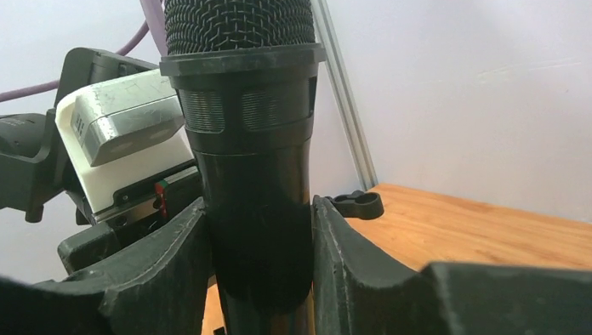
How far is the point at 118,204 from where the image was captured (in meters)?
0.17

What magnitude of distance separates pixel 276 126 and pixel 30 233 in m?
0.67

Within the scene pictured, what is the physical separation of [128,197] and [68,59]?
115mm

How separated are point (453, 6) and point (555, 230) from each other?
36.8cm

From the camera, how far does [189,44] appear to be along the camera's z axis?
0.308ft

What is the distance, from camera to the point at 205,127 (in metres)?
0.10

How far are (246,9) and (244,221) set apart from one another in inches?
2.33

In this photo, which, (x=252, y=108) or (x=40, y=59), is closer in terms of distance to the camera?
(x=252, y=108)

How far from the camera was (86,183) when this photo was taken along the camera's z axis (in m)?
0.16

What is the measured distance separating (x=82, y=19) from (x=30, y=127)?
451 millimetres

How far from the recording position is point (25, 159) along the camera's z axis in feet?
0.71

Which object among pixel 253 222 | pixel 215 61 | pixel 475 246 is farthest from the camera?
pixel 475 246

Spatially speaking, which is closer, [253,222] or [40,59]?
[253,222]

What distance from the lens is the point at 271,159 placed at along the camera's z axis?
0.10 m

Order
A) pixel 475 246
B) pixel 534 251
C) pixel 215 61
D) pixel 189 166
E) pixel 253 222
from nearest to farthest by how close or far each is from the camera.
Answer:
pixel 215 61, pixel 253 222, pixel 189 166, pixel 534 251, pixel 475 246

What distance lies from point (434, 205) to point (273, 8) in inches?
27.74

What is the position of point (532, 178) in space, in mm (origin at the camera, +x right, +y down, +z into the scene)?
(368, 18, 593)

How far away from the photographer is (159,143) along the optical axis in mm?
177

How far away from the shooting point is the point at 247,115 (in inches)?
3.81

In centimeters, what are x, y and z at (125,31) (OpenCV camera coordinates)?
(-30.5, -24.2, 62.6)

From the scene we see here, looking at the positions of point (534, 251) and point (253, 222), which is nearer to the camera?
point (253, 222)

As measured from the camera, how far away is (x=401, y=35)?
2.215ft

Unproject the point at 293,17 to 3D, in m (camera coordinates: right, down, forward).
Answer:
(-0.001, -0.040, 0.096)
